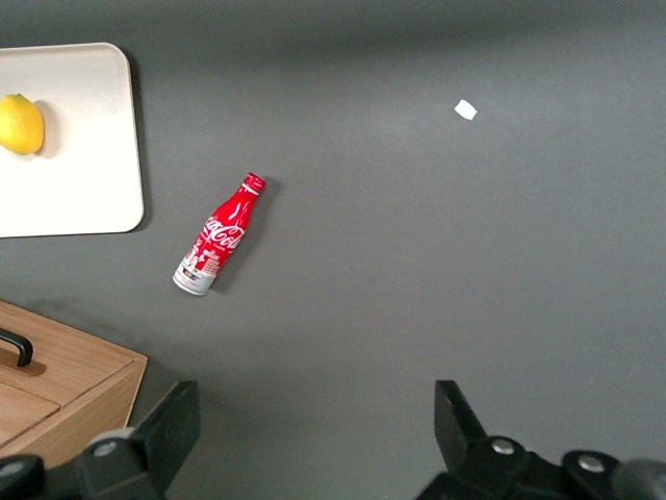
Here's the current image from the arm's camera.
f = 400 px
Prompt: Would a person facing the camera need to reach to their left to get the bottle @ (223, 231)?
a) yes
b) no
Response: b

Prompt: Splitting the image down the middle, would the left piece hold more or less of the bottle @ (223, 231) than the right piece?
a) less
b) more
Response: b

